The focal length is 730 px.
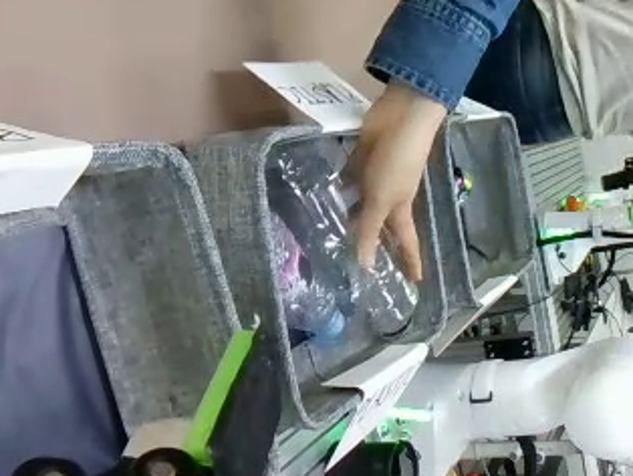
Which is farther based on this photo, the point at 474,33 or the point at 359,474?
the point at 359,474

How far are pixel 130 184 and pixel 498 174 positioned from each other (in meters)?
0.695

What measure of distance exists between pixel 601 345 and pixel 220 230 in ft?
2.143

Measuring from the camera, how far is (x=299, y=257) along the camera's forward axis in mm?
602

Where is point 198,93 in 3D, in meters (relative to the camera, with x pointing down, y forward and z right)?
(-0.118, 0.595, -0.100)

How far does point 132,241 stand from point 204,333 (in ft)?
0.256

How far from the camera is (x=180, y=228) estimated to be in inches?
17.62

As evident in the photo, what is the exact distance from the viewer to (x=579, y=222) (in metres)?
2.084

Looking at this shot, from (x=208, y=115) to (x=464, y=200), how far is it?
0.537 metres

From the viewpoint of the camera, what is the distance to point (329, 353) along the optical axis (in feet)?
2.167

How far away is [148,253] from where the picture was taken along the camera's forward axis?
0.469m

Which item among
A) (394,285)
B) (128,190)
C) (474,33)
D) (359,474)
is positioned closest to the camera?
(128,190)

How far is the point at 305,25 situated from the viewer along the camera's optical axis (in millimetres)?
749

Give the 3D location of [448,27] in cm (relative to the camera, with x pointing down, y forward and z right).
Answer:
(-17.0, 56.6, 10.5)

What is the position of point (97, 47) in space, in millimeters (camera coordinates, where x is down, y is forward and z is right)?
(-133, 499, -160)

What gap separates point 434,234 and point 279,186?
21.7 cm

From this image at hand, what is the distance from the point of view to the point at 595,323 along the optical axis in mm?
2486

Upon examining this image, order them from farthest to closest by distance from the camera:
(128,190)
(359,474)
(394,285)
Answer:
(359,474)
(394,285)
(128,190)

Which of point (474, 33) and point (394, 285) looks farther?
point (394, 285)

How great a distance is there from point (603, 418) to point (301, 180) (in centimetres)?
53.8

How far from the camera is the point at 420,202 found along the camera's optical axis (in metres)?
0.763

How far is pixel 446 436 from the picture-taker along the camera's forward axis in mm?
1025
